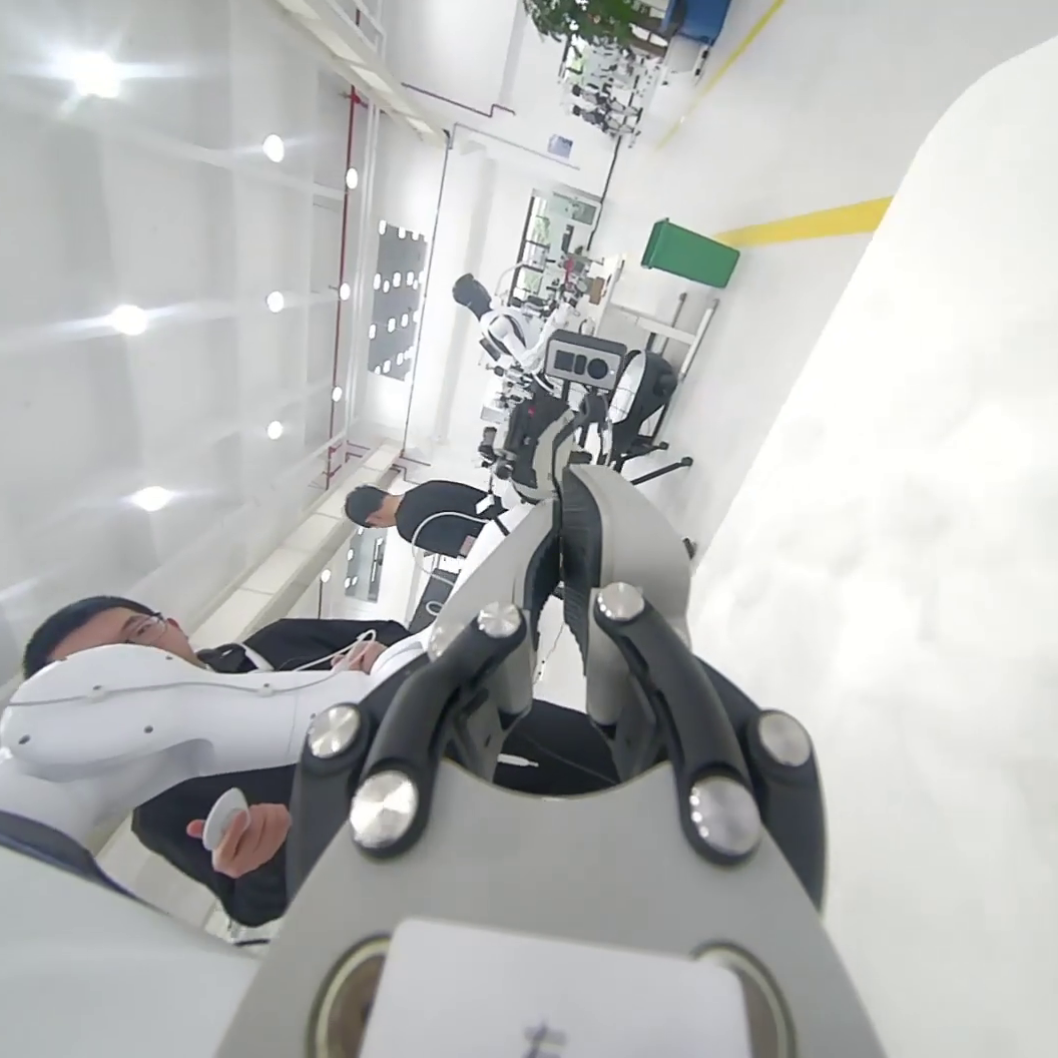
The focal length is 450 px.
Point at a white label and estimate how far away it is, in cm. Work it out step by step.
Location: (571, 988)
Opposite edges: (379, 988), (743, 988)
Size in the image = 743 - 379 = 364 px
Real size ≈ 3.6 cm
Depth = focal length * real size / size in the image = 450 * 3.6 / 364 = 4.5 cm
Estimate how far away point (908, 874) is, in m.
0.25
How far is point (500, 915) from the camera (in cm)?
4.9
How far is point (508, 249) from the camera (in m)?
6.77
